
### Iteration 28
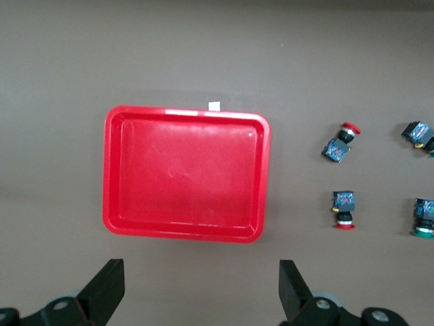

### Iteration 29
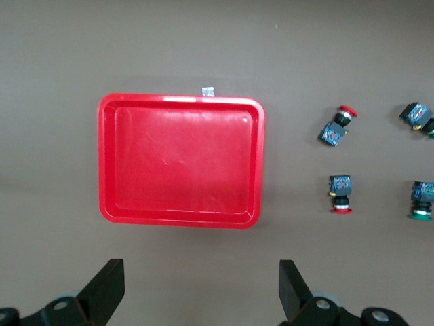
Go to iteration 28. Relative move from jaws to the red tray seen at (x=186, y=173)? 6 centimeters to the left; 1 centimeter up; 40 centimeters forward
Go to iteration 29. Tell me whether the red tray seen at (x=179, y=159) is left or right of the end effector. left
